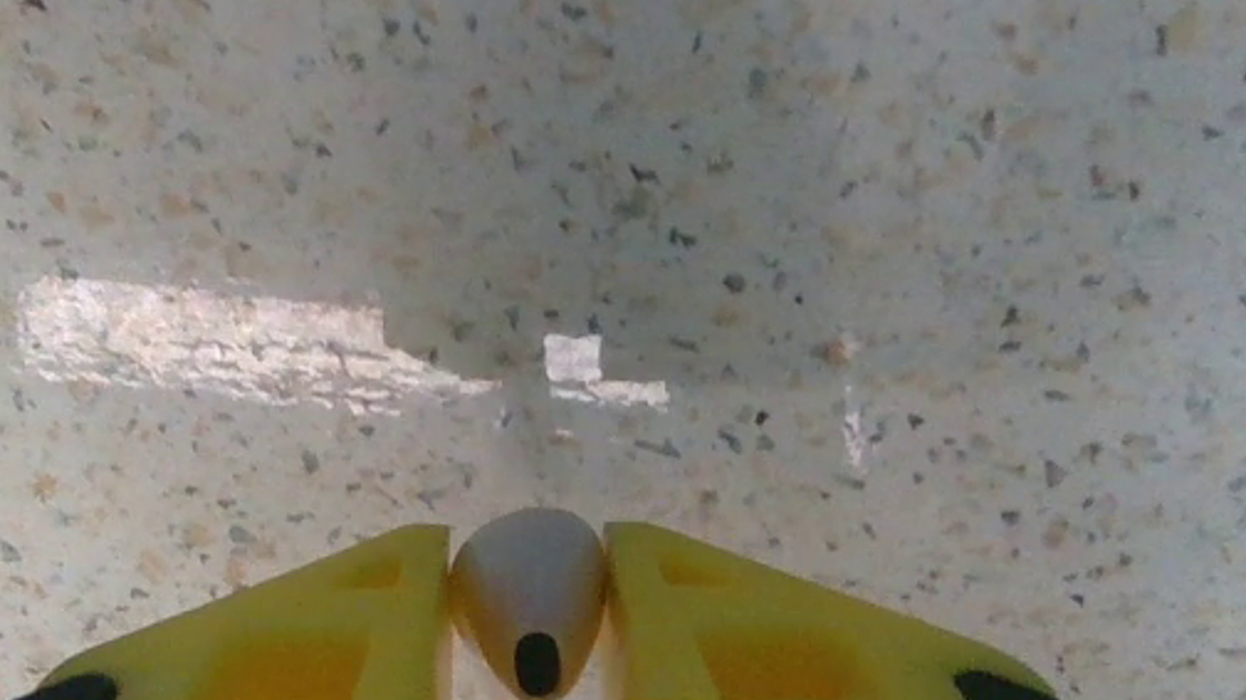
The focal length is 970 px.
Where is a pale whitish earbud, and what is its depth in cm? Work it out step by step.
Pixel: (527, 580)
Opposite edges: (475, 533), (590, 649)
Apparent size = √((590 − 475)² + (649 − 533)²) = 163 px
True size ≈ 1.4 cm
Distance = focal length × true size / apparent size = 970 × 1.4 / 163 = 8.3 cm
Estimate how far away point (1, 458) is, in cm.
12.2
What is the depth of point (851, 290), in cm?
10.3
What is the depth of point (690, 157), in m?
0.099
